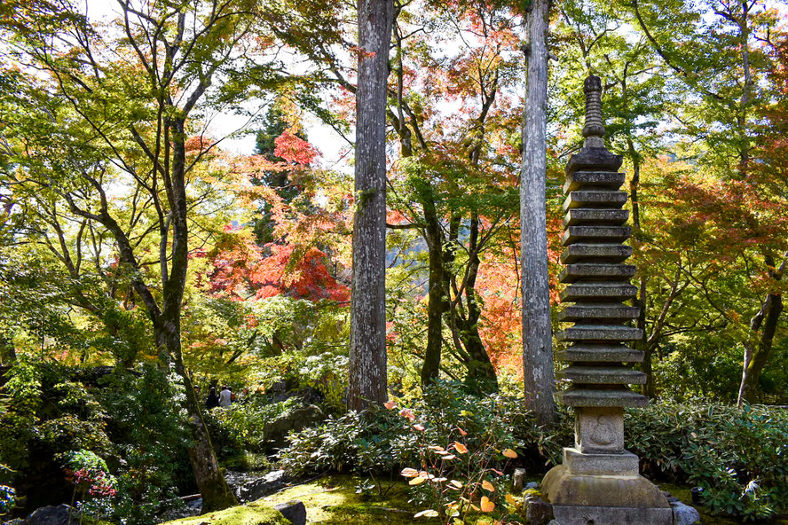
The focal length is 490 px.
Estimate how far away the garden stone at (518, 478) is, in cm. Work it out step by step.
Endpoints: (520, 467), (517, 492)
Actual span ≈ 24.4 cm
Apparent span = √((520 - 517)² + (492 - 467)²) = 25 px
Depth = focal length · actual span / apparent span = 490 · 24.4 / 25 = 478.2 cm
